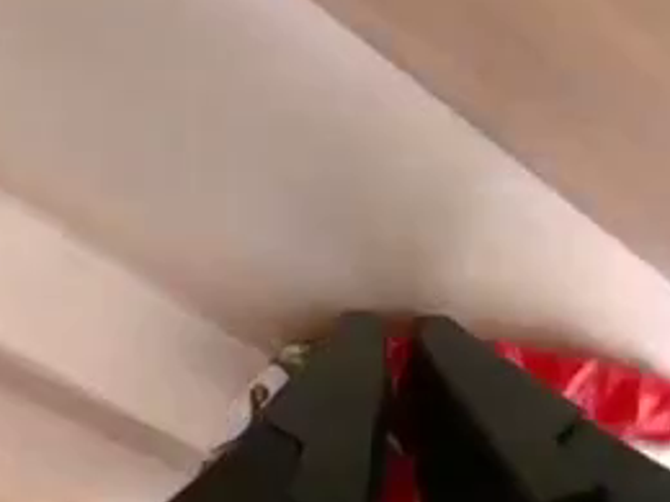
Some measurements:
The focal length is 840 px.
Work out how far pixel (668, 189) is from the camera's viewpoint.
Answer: Around 94 mm
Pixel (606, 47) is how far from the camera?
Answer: Around 81 mm
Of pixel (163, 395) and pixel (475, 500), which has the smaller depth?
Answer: Pixel (475, 500)
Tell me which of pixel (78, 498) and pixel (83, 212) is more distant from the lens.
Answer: Pixel (78, 498)
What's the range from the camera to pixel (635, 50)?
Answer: Around 81 mm
